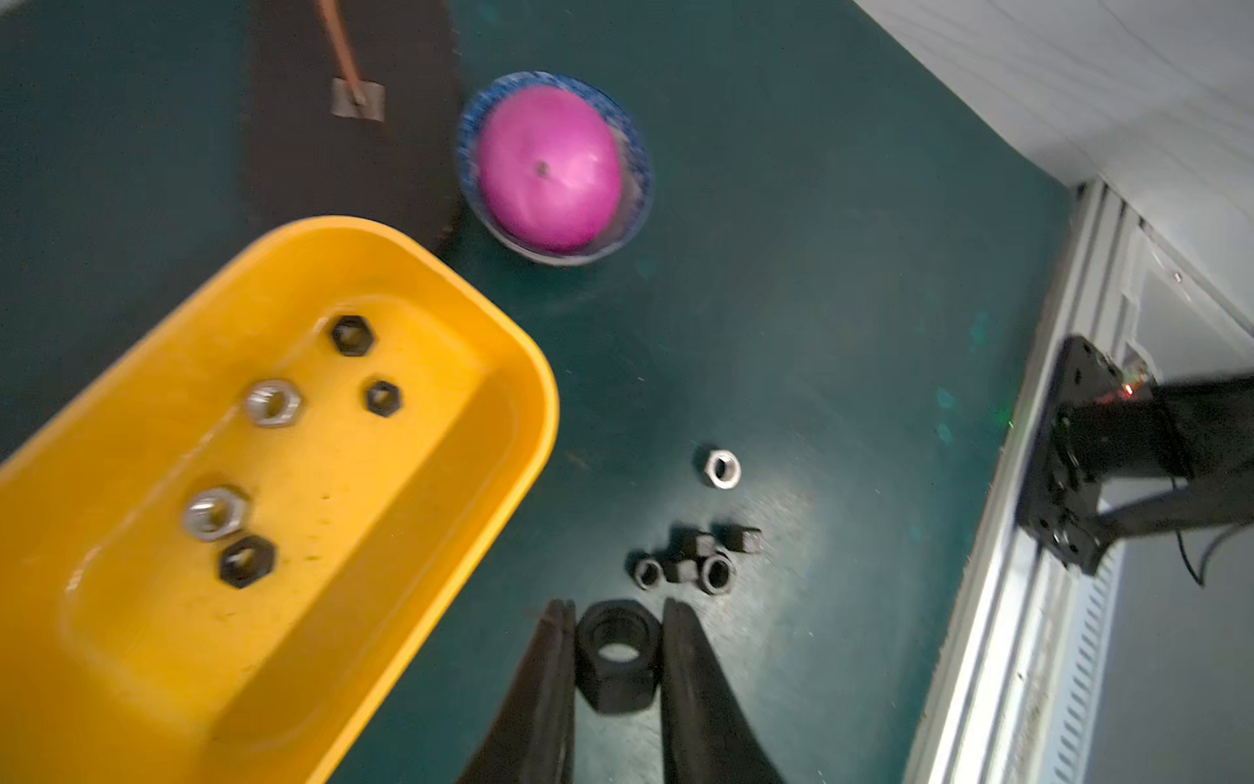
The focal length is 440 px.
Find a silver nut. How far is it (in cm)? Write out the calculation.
Pixel: (215, 513)
Endpoints: (207, 490), (224, 536)
Apparent size = √((224 - 207)² + (536 - 490)²) = 49 px
Physical size ≈ 2.3 cm
Distance from the camera = focal length · physical size / apparent size = 440 · 2.3 / 49 = 20.7 cm
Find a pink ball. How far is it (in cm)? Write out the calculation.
Pixel: (550, 175)
Endpoints: (480, 181), (617, 156)
Apparent size = √((617 - 480)² + (181 - 156)²) = 139 px
Physical size ≈ 7.5 cm
Distance from the camera = focal length · physical size / apparent size = 440 · 7.5 / 139 = 23.7 cm
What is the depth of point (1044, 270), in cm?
44.5
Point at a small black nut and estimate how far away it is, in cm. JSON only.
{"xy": [350, 330], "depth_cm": 25.6}
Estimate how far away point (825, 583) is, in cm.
31.4
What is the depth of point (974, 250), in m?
0.422
